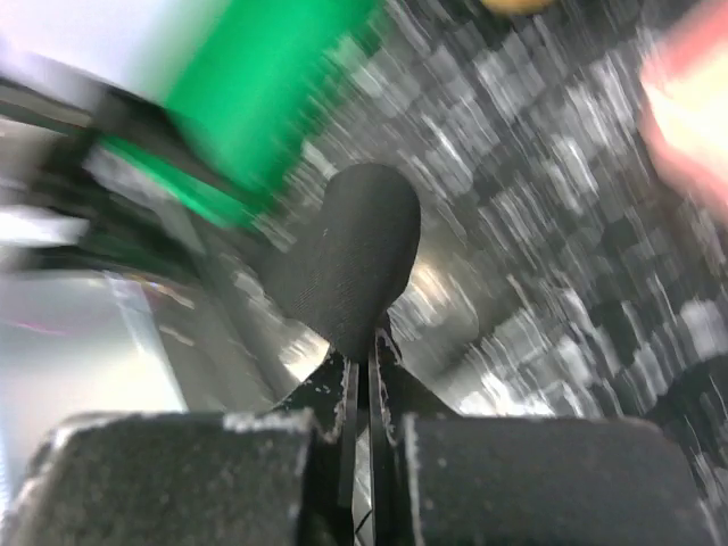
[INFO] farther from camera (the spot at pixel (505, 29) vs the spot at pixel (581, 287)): the spot at pixel (505, 29)
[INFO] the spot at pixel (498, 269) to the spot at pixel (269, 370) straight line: 0.28m
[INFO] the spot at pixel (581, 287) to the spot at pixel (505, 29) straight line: 0.30m
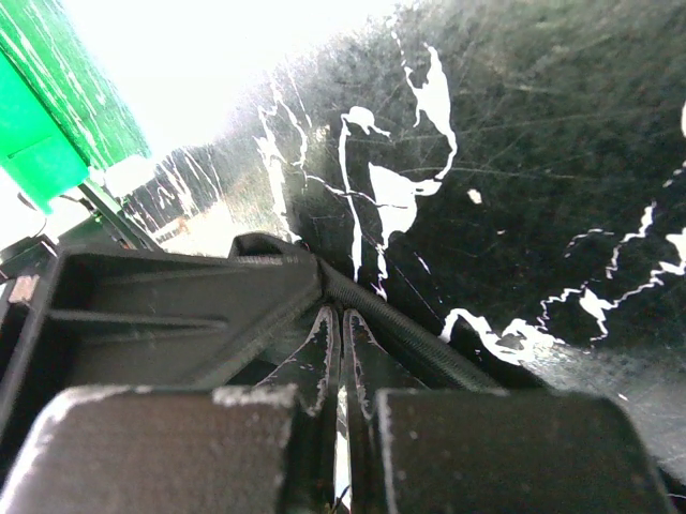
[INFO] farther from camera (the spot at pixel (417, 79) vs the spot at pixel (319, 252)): the spot at pixel (319, 252)
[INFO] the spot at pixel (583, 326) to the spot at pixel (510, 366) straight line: 0.03m
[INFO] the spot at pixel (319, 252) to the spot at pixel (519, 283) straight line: 0.07m
